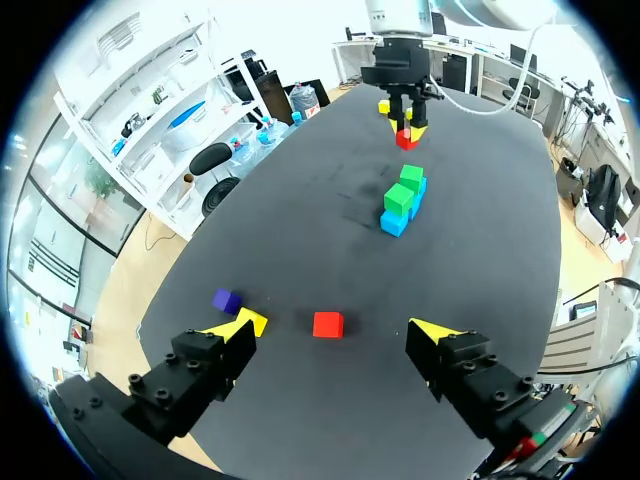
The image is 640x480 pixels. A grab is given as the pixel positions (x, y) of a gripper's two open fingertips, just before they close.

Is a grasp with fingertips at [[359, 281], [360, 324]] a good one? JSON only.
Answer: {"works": false, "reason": "misses"}

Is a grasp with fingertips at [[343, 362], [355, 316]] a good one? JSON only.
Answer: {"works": false, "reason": "slips"}

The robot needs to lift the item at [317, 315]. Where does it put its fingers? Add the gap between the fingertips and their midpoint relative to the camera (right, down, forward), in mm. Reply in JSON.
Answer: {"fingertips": [[310, 326], [351, 326]], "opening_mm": 52, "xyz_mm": [1, 103, 251]}

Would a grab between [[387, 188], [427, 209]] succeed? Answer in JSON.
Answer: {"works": true}

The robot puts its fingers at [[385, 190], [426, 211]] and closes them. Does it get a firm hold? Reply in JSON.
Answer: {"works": true}

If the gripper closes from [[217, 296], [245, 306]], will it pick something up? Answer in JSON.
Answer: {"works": true}

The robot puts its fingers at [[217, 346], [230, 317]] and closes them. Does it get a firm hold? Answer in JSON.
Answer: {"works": false, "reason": "misses"}

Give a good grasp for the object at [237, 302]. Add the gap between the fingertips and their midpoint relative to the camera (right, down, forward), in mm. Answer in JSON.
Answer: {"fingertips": [[219, 321], [242, 284]], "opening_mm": 73, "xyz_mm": [-157, 94, 298]}

